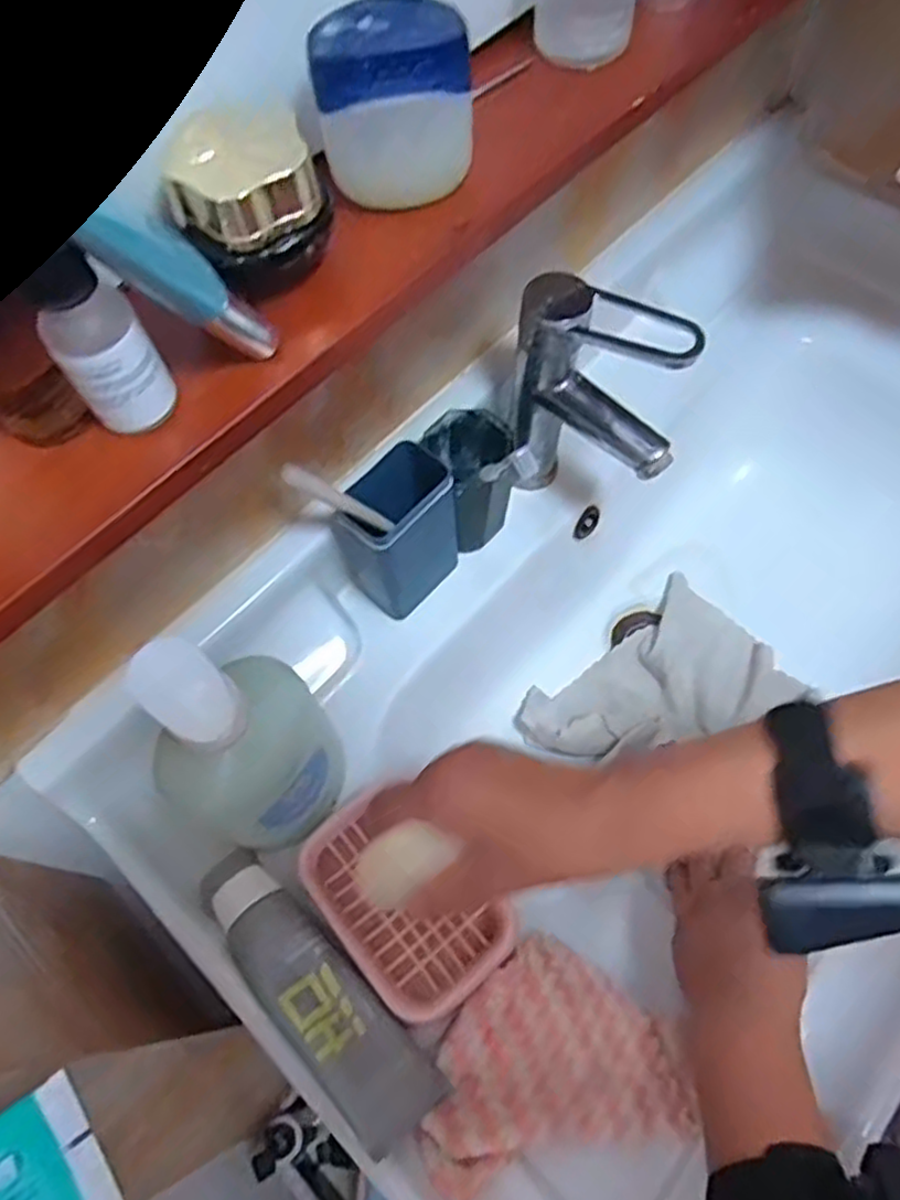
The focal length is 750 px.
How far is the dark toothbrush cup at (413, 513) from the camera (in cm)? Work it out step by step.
Endpoints: (350, 578), (451, 477)
True size ≈ 9.5 cm
Apparent size = √((451 − 350)² + (578 − 477)²) = 143 px
Distance from the camera = focal length × true size / apparent size = 750 × 9.5 / 143 = 49.8 cm
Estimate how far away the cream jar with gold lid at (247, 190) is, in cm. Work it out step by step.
Endpoints: (253, 104), (254, 301)
True size ≈ 7.0 cm
Apparent size = √((254 − 253)² + (301 − 104)²) = 197 px
Distance from the camera = focal length × true size / apparent size = 750 × 7.0 / 197 = 26.6 cm
